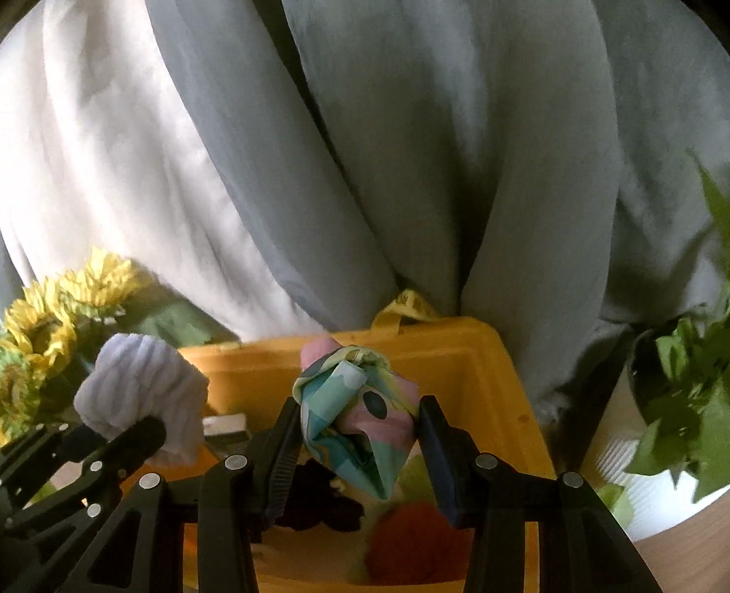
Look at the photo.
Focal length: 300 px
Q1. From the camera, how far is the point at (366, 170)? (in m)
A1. Approximately 0.185 m.

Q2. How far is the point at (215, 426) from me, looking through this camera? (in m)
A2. About 0.237 m.

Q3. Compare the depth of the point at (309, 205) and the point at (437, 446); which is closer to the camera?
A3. The point at (437, 446) is closer.

